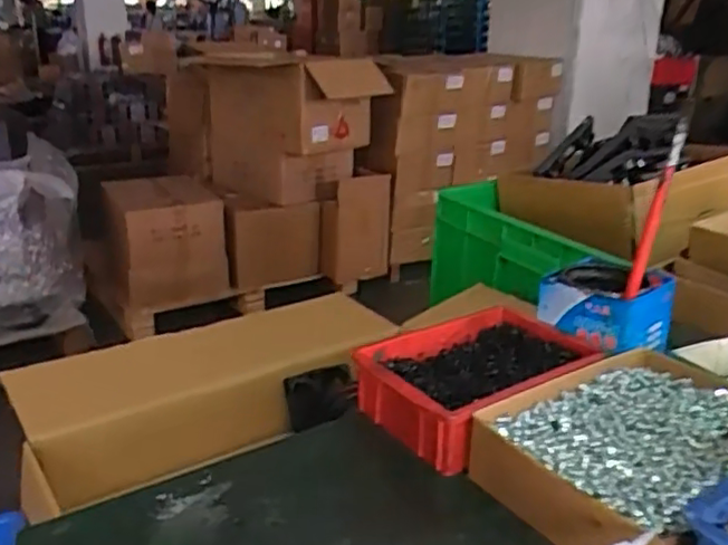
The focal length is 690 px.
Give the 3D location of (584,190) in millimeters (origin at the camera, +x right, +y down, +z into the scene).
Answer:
(377, -140, 1184)

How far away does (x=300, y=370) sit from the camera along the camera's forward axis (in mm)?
985

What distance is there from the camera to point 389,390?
0.563 meters

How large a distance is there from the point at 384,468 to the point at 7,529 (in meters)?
0.465

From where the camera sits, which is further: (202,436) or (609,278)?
(202,436)

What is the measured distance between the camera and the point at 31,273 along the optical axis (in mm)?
2377

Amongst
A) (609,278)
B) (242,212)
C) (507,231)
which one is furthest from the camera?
(242,212)

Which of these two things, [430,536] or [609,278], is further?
[609,278]

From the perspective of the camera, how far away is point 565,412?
55.8 centimetres

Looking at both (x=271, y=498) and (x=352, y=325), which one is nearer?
(x=271, y=498)

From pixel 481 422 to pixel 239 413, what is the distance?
20.34 inches

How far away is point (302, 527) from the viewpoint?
19.00 inches

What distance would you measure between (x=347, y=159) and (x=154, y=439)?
2116 mm

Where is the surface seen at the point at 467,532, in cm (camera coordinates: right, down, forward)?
(7.3, 18.3, 48.7)

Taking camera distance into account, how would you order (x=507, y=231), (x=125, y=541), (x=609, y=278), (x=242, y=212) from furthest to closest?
1. (x=242, y=212)
2. (x=507, y=231)
3. (x=609, y=278)
4. (x=125, y=541)

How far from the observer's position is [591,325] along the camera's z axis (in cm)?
64.8

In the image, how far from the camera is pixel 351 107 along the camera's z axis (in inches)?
113.51

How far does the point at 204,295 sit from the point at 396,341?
2.322m

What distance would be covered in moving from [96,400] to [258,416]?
21.4 centimetres

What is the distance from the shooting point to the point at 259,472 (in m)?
0.535

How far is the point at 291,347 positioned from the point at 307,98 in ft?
6.144

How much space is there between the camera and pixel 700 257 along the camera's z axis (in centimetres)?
81.1

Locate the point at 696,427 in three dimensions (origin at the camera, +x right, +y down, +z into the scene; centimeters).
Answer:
(26.0, 12.1, 54.3)
